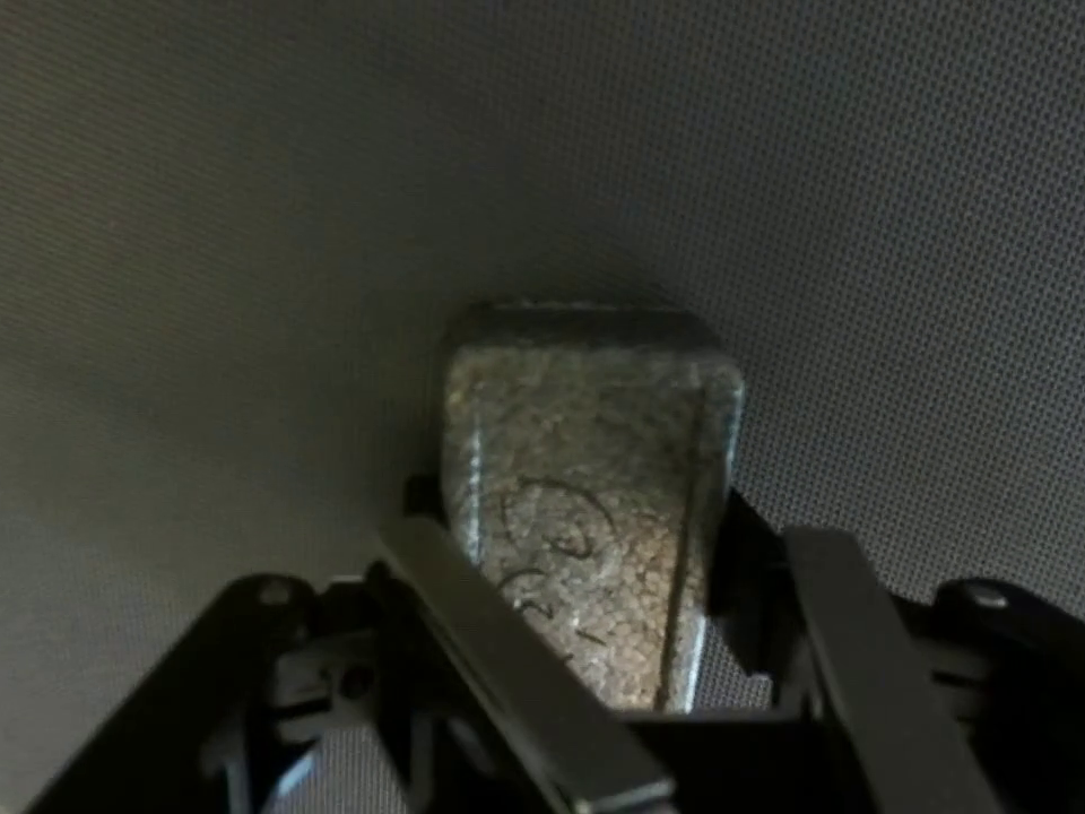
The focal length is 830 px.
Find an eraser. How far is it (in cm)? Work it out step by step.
Pixel: (589, 429)
Edge pixels: (441, 473), (720, 521)
Size in pixels = √((720 - 441)² + (521 - 473)²) = 283 px
True size ≈ 4.8 cm
Depth = focal length × true size / size in pixels = 830 × 4.8 / 283 = 14.1 cm
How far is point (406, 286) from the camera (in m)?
0.157
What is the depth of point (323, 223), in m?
0.154
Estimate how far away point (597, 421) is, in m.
0.134
